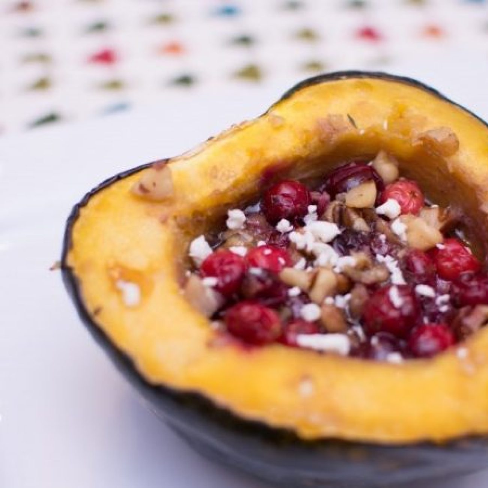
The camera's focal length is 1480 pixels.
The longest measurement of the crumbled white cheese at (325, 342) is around 0.014 m.
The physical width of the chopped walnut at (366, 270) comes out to 0.007 m.
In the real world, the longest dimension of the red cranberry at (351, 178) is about 0.015 m.
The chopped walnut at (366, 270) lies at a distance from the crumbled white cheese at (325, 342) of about 0.030 m.
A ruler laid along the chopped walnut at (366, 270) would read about 0.012 m.
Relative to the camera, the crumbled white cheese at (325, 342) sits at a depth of 0.372 m.
